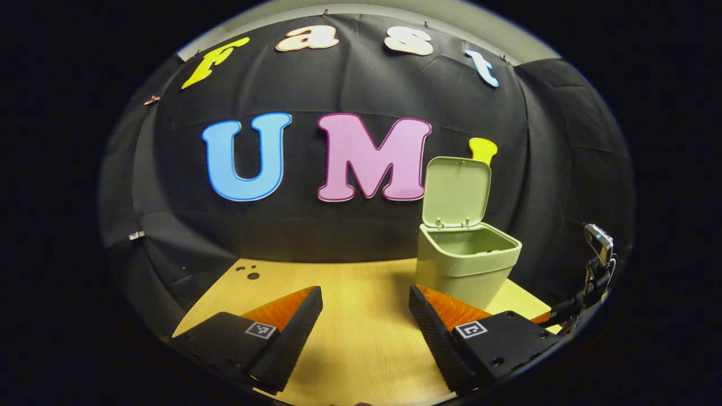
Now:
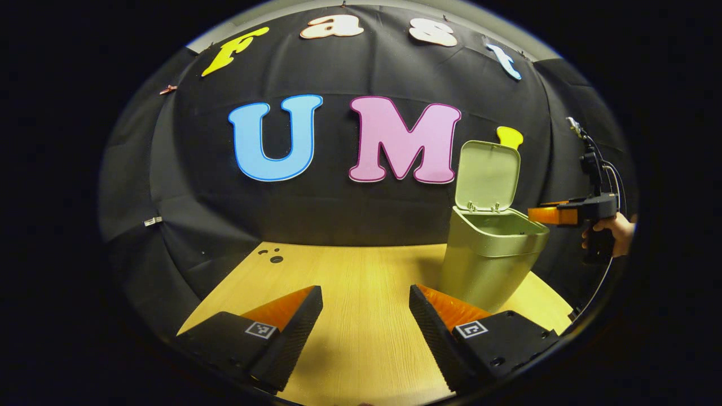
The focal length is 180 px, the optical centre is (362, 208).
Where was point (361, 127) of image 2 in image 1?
[329, 146]
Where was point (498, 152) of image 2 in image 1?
[467, 167]
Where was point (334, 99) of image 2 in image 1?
[303, 117]
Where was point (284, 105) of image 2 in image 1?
[254, 123]
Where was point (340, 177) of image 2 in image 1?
[310, 197]
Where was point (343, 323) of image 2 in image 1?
[321, 337]
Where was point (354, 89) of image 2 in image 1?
[323, 106]
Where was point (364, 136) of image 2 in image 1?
[331, 155]
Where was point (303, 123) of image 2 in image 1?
[273, 143]
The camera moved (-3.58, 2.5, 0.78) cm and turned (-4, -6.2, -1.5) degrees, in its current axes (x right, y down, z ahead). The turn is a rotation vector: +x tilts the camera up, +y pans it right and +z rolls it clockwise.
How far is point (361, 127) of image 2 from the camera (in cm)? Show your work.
Match in image 1: (329, 146)
Lens distortion: too large to triangulate
Depth by eye ~ 47.6 cm
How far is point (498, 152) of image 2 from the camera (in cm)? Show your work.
Match in image 1: (467, 167)
Lens distortion: too large to triangulate
Depth by eye ~ 35.3 cm
